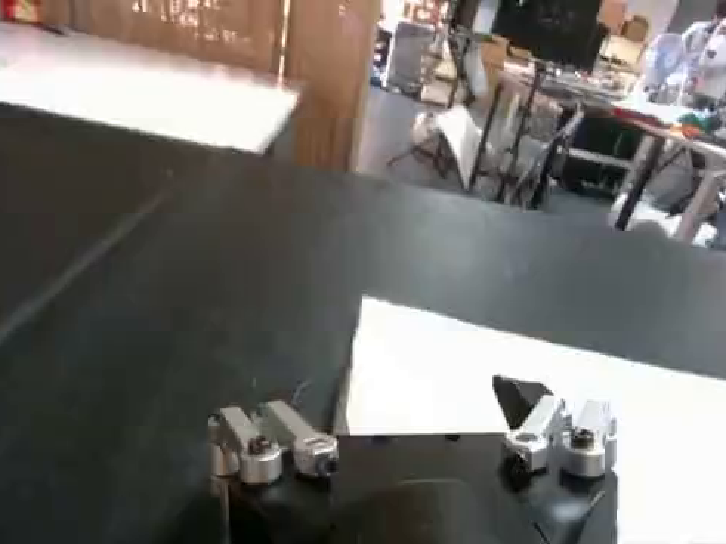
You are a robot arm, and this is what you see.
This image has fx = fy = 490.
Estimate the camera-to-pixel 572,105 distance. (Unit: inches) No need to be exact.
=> 84 inches
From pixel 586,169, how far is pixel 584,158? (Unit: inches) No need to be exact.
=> 4 inches
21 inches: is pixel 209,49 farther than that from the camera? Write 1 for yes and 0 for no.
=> 1
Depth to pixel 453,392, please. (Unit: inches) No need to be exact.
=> 11 inches
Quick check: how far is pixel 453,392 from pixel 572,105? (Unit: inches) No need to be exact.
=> 87 inches
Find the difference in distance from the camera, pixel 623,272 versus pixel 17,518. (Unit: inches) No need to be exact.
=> 12 inches
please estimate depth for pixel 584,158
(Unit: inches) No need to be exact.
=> 156 inches
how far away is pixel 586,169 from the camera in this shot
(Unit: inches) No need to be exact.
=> 158 inches
